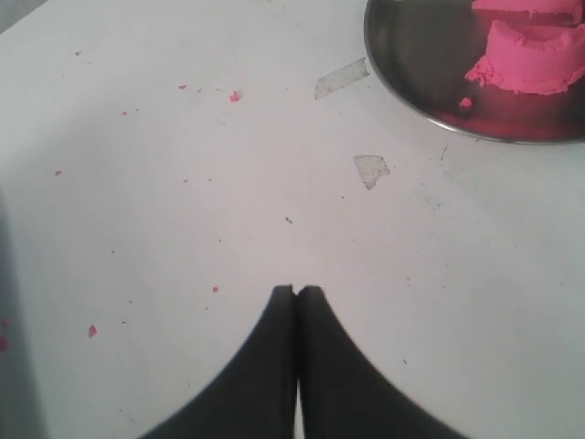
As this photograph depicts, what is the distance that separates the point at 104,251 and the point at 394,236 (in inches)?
9.17

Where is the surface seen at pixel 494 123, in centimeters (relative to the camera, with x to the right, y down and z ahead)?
(14.6, -5.4, 32.5)

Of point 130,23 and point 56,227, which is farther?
point 130,23

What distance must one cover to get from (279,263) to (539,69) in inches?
8.80

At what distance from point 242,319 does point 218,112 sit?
19.1 cm

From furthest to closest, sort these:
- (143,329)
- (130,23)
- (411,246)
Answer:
1. (130,23)
2. (143,329)
3. (411,246)

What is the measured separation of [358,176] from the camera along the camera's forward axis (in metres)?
0.342

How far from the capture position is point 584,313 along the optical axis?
0.861 feet

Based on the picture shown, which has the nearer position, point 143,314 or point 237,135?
point 143,314

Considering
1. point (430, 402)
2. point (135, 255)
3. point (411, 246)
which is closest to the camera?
point (430, 402)

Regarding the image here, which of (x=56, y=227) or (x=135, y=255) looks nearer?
(x=135, y=255)

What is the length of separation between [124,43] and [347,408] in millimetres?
503

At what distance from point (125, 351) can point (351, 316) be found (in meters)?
0.165

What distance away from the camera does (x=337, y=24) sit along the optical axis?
1.383 feet

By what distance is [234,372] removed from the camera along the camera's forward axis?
77mm

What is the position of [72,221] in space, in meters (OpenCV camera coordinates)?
(-0.190, 0.020, 0.395)

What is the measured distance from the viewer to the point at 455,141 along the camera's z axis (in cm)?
33.5

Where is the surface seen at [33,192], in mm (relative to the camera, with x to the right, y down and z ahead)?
(-240, -6, 424)

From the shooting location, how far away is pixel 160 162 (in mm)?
400

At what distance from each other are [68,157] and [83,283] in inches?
5.34

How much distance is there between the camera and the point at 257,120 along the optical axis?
15.49 inches

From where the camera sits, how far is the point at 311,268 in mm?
318

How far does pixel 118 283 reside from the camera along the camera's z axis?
1.161ft
